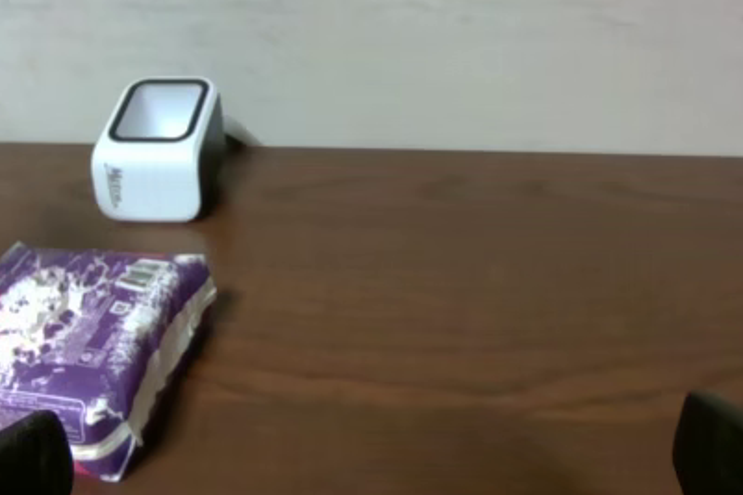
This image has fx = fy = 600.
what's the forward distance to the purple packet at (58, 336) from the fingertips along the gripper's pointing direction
6.5 inches forward.

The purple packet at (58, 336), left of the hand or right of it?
Left, judging by the image.

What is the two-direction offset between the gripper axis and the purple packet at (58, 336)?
It's 5.6 inches left and 3.5 inches down.

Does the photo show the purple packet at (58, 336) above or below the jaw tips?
The purple packet at (58, 336) appears above the jaw tips in the photo.

